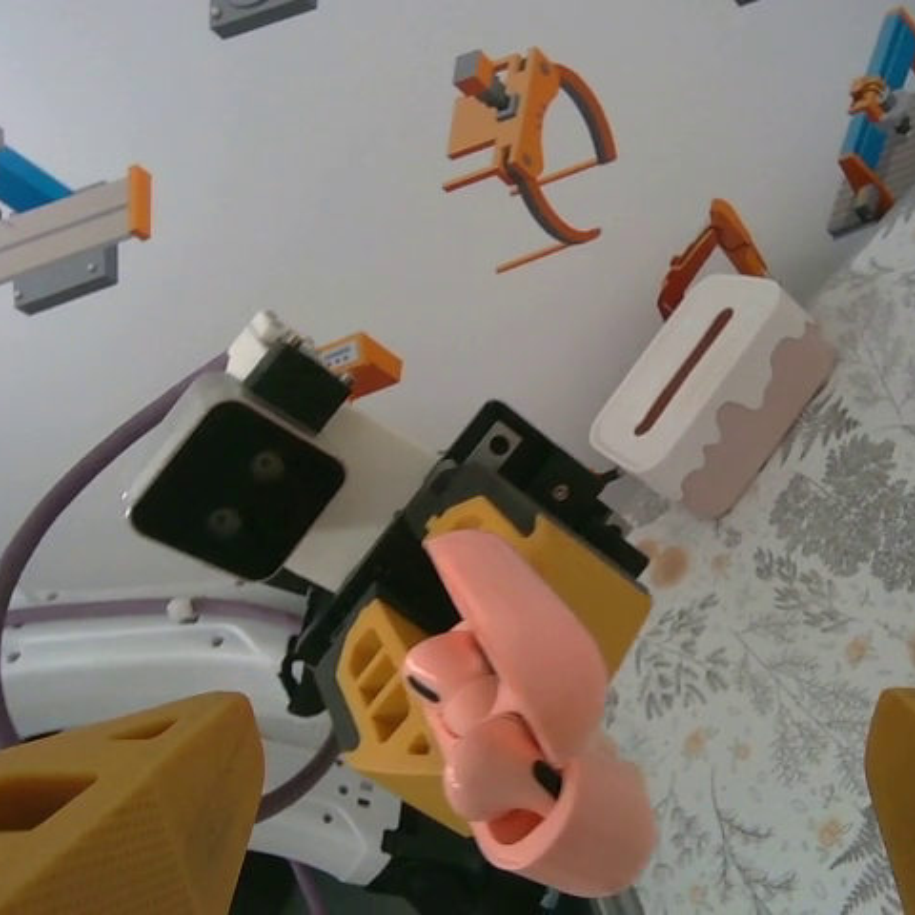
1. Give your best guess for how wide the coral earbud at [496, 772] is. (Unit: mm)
Something like 16 millimeters.
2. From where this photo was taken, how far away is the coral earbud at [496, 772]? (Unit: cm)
It's about 11.5 centimeters away.
